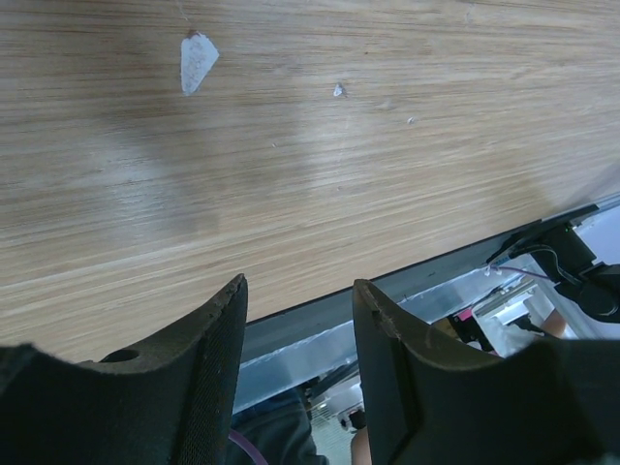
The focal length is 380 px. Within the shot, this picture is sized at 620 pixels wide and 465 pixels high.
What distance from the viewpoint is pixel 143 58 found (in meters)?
0.08

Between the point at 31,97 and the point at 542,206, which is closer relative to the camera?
the point at 31,97

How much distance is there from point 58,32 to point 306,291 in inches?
9.31

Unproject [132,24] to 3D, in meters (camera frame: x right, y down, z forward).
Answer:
(-0.036, -0.043, 0.076)

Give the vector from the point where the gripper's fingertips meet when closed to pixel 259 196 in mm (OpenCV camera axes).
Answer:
(-17, -33, 0)

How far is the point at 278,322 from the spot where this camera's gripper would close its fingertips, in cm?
17.8

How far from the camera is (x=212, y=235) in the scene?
16.0 cm

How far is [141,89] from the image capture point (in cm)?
8.9

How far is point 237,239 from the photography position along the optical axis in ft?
0.56

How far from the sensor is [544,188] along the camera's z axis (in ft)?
1.14

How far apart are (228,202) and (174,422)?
0.09 m

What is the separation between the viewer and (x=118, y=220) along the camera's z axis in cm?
12.5

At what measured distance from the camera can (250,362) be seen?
389 mm

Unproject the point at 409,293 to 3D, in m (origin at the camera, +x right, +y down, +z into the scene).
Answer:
(0.119, 0.071, 0.462)

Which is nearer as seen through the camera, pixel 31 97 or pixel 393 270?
pixel 31 97

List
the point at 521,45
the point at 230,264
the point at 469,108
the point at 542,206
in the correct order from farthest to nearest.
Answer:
1. the point at 542,206
2. the point at 230,264
3. the point at 469,108
4. the point at 521,45

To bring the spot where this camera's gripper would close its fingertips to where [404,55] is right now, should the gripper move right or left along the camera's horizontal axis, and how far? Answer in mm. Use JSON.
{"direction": "right", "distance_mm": 33}

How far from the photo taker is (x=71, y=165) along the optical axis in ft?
0.32

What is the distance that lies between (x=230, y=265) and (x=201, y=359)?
0.12 m

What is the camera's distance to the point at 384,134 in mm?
152

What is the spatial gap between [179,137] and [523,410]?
101 mm

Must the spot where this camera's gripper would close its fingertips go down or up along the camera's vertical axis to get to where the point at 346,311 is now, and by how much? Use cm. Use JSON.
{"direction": "down", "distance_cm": 6.1}

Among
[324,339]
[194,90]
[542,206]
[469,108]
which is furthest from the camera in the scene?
[324,339]

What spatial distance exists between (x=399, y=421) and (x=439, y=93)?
119 mm

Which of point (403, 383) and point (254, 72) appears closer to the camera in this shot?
point (403, 383)

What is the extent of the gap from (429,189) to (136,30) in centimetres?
18.0

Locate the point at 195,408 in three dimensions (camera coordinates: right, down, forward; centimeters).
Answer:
(-2.3, 3.4, 7.4)
